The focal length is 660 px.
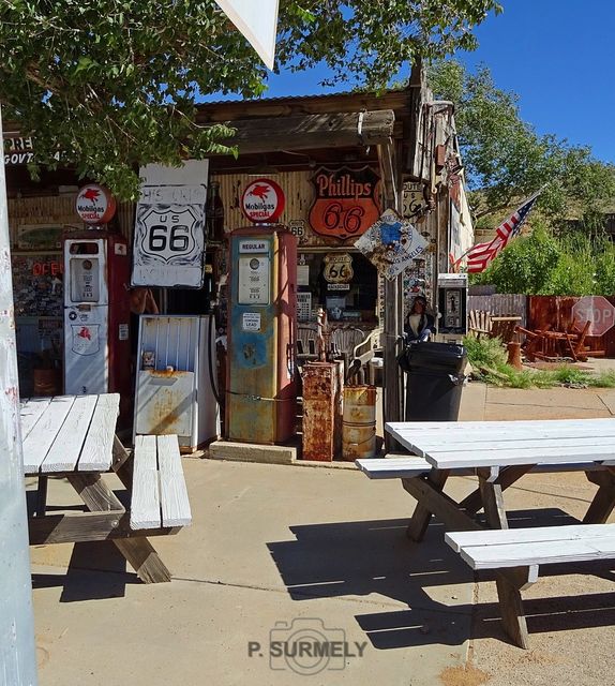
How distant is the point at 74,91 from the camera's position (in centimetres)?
529

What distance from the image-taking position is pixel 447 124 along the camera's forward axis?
11.3 m

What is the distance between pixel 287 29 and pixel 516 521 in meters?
5.56

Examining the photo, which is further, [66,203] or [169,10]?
[66,203]

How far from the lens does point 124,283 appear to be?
7.38 metres

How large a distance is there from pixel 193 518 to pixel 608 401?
23.2ft

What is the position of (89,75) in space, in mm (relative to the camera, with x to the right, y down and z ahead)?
(-1558, -1910, 4750)

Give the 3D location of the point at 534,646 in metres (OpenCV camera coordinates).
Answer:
(1.07, 1.43, 3.13)

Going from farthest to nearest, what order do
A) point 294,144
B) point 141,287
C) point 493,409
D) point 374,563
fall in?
1. point 493,409
2. point 141,287
3. point 294,144
4. point 374,563

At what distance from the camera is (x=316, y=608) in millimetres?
3518

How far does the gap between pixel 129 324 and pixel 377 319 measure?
3.90m

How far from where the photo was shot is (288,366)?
21.4ft

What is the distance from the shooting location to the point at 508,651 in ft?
10.2

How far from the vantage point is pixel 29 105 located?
17.7 feet

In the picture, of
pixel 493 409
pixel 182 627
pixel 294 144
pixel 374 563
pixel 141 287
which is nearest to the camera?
pixel 182 627

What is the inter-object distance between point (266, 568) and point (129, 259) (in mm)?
4620

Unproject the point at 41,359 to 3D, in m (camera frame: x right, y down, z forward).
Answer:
(-3.39, 0.21, 8.46)

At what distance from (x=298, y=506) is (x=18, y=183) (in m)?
7.42

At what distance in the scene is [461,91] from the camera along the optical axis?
2520cm

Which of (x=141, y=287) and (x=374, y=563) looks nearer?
(x=374, y=563)

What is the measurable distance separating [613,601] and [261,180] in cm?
463

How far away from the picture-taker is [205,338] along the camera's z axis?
6828mm

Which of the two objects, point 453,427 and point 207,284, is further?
point 207,284
